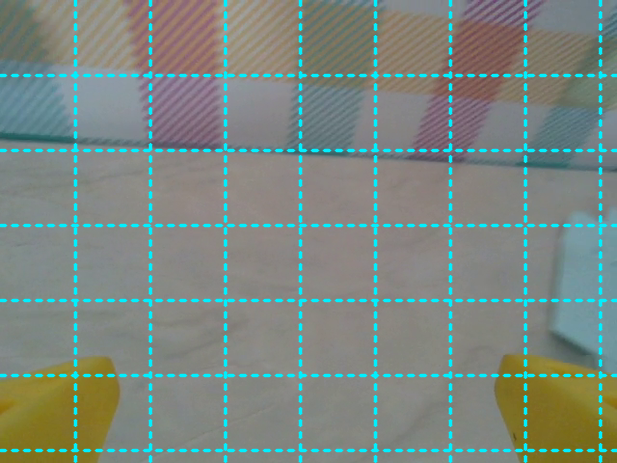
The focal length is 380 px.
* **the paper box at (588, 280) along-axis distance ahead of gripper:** 10.2 in
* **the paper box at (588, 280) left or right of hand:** right
